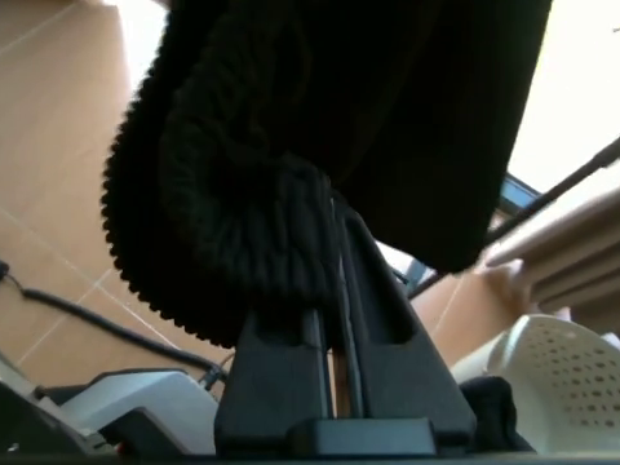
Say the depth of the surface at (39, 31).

Roughly 1.348 m from the viewpoint.

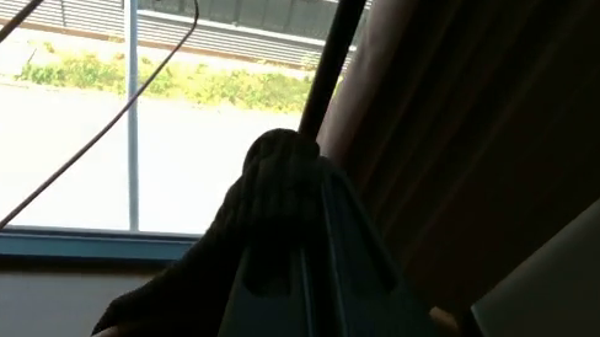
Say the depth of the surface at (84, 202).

Roughly 1.366 m from the viewpoint.

